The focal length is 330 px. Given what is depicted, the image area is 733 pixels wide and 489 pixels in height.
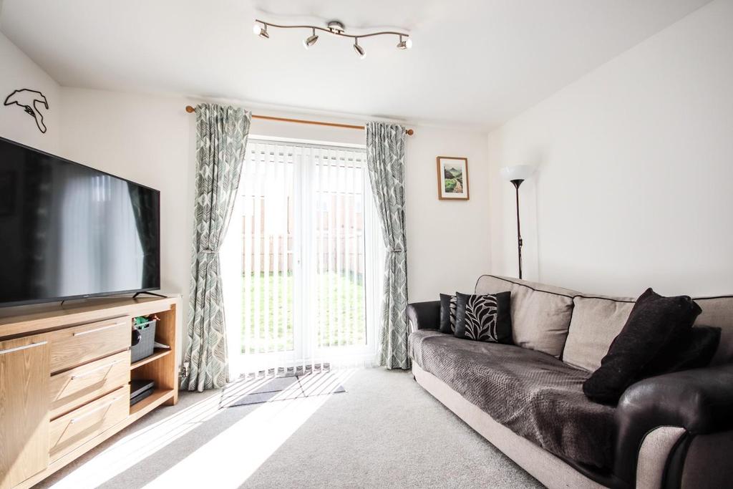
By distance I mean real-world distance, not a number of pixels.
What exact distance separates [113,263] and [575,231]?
3.44 metres

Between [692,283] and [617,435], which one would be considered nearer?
[617,435]

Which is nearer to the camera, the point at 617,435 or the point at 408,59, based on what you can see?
the point at 617,435

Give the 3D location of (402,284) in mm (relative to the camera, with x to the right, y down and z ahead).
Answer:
(361, 400, 3322)

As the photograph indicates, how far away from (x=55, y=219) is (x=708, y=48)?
12.4ft

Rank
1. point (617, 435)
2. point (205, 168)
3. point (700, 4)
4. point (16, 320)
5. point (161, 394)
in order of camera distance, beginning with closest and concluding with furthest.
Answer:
point (617, 435) < point (16, 320) < point (700, 4) < point (161, 394) < point (205, 168)

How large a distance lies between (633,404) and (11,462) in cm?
250

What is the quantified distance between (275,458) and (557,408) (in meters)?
1.44

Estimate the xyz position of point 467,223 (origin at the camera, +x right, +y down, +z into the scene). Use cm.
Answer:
(113, -23, 372)

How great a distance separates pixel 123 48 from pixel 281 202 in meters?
1.57

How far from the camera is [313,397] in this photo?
8.61ft

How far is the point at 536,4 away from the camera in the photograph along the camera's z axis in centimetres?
188

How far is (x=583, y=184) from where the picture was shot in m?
2.68

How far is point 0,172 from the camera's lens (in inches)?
61.7

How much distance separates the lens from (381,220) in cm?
333

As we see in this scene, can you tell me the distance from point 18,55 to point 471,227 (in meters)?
3.97

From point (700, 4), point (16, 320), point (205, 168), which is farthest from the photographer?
point (205, 168)

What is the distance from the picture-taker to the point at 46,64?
241 centimetres

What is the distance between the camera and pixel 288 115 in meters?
3.23

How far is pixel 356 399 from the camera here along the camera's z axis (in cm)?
257

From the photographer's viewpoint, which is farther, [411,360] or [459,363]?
[411,360]

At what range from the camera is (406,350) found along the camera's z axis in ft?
10.8

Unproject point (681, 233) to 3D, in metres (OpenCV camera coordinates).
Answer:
(1.93, -0.07, 2.04)
